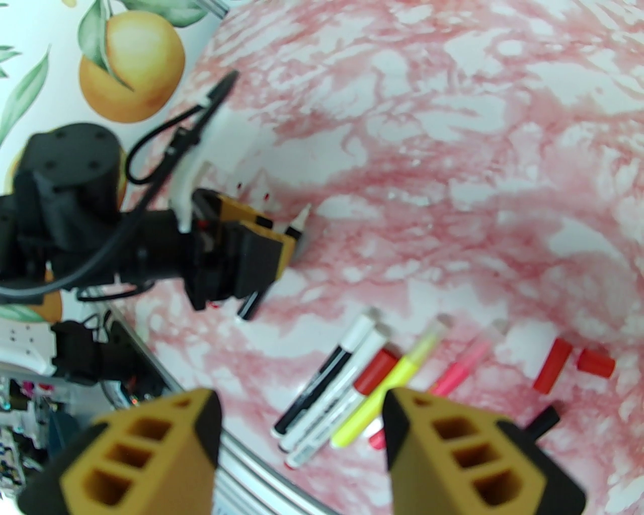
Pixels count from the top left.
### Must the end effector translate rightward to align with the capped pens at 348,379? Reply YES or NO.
YES

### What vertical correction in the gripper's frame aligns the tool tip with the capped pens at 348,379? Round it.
12 centimeters down

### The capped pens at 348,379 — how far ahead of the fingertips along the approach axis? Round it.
around 11 centimeters

